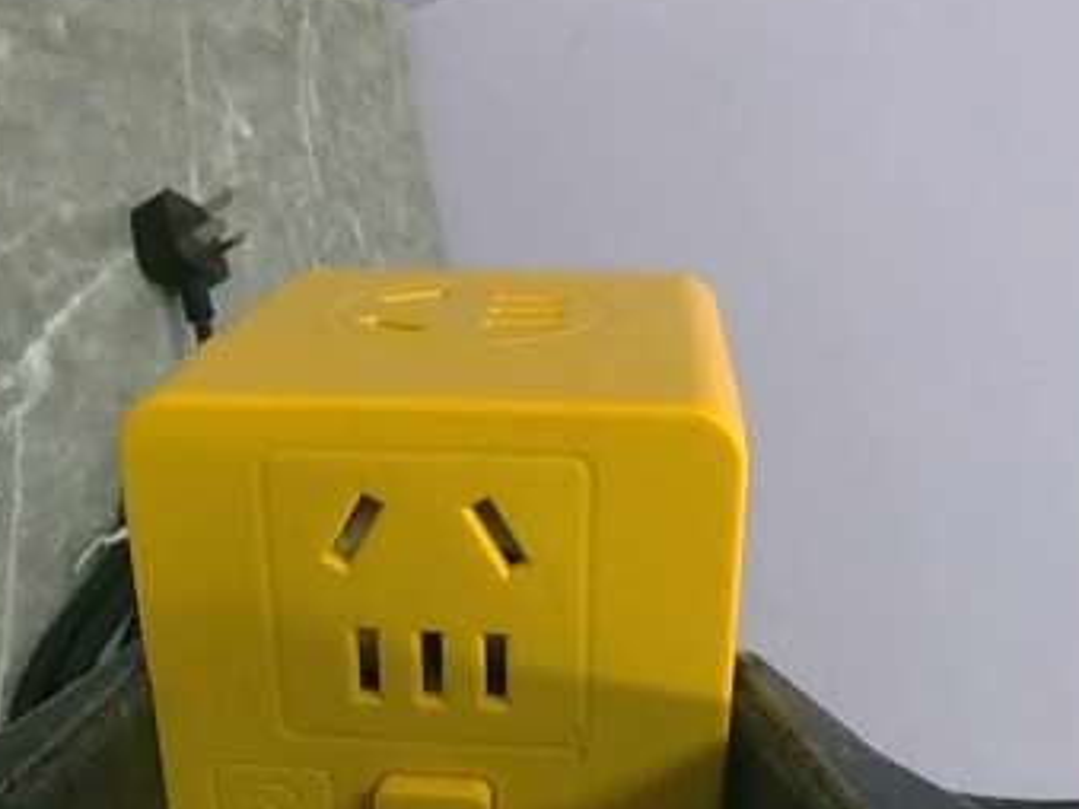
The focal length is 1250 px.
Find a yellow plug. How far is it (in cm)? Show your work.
Position in the image: (437, 504)
Endpoints: (139, 594), (737, 603)
Apparent span = √((737 − 139)² + (603 − 594)²) = 598 px
True span ≈ 5.7 cm
Depth = focal length × true span / apparent span = 1250 × 5.7 / 598 = 11.9 cm
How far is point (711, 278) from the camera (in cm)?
73.7
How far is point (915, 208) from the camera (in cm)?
69.2
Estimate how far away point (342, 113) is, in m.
0.681
